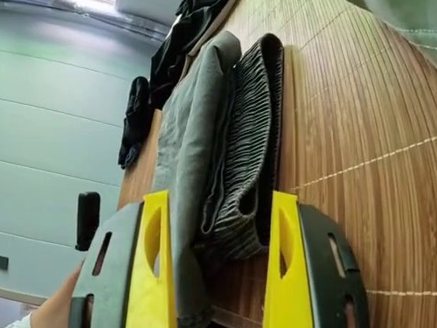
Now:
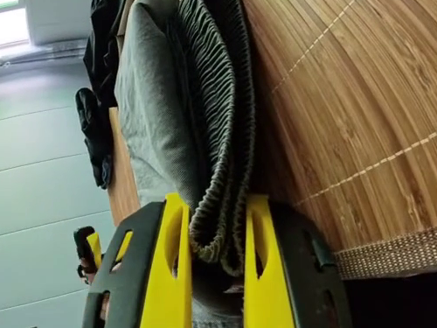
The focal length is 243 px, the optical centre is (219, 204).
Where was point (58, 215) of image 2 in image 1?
[72, 171]
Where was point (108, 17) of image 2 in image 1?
[187, 34]
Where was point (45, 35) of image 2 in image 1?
[130, 6]
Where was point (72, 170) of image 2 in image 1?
[101, 136]
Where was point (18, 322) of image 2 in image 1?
out of view
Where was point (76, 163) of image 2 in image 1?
[108, 132]
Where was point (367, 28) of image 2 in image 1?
[316, 199]
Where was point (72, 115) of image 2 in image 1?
[123, 90]
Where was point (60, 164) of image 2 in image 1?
[94, 127]
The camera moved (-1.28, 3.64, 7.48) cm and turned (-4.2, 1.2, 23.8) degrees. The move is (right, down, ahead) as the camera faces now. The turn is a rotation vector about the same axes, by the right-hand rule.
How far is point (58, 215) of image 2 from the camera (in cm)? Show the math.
In image 1: (72, 171)
Lens distortion: too large to triangulate
Depth by eye ≈ 173.1 cm
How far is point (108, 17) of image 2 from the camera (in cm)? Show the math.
In image 1: (187, 34)
Lens distortion: too large to triangulate
Depth by eye ≈ 46.8 cm
